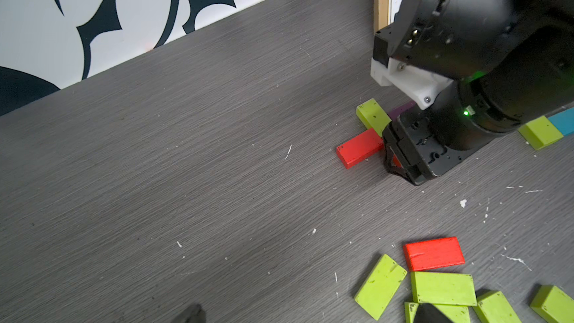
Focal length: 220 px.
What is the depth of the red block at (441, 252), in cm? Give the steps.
Real span ≈ 6.2 cm
Endpoints: (406, 258), (461, 249)
Span in pixels = √((461 - 406)² + (258 - 249)²) = 56 px
Depth = focal length × real span / span in pixels = 220 × 6.2 / 56 = 24.4 cm
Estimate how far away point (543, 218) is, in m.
0.27
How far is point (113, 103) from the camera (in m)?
0.40
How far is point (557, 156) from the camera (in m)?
0.29
